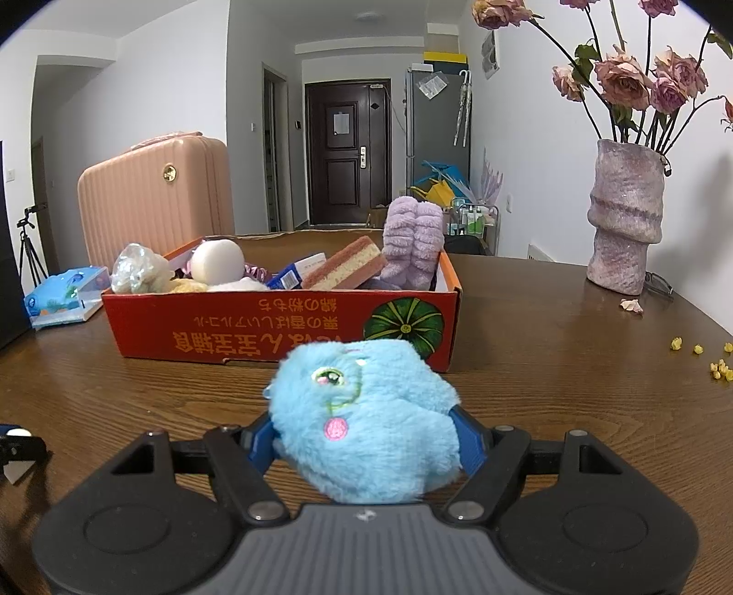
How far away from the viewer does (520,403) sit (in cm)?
22.7

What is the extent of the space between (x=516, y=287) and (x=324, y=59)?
15.509ft

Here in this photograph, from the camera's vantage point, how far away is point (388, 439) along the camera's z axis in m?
0.11

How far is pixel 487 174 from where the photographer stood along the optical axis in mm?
2036

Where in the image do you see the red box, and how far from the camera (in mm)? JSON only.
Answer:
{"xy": [284, 320], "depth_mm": 246}

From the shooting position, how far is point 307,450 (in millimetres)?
106

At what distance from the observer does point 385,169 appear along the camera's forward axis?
167.59 inches

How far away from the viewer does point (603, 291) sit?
1.418 ft

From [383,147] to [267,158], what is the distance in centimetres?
165.9

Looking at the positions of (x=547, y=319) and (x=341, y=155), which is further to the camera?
(x=341, y=155)

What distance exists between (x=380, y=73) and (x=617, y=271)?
4517 millimetres

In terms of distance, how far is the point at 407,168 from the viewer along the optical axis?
8.848 feet

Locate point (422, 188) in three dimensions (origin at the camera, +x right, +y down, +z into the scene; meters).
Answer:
(0.446, -1.156, 2.586)

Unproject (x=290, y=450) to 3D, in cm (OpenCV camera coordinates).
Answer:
(-2.6, 4.1, 10.9)

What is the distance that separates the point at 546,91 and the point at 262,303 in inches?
56.49

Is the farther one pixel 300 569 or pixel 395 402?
pixel 395 402

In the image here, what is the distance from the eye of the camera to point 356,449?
0.10m

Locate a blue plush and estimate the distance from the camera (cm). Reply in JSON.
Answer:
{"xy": [366, 420], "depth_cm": 11.2}

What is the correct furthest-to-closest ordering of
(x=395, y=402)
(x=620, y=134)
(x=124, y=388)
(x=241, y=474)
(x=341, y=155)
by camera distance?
1. (x=341, y=155)
2. (x=620, y=134)
3. (x=124, y=388)
4. (x=395, y=402)
5. (x=241, y=474)
